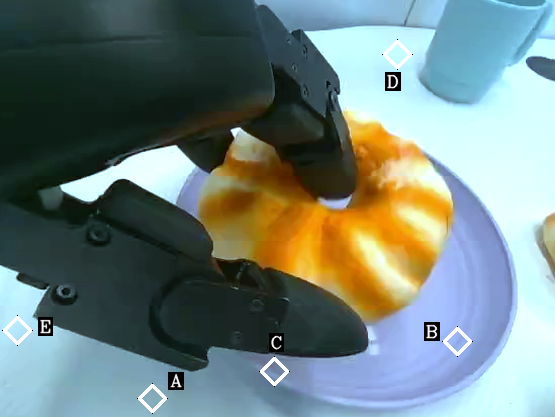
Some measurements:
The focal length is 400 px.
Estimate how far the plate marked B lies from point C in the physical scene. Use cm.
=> approx. 10.7 cm
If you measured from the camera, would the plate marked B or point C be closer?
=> point C
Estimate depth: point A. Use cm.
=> approx. 18.9 cm
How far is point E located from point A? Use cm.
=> approx. 7.9 cm
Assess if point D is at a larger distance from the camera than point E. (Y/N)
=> Y
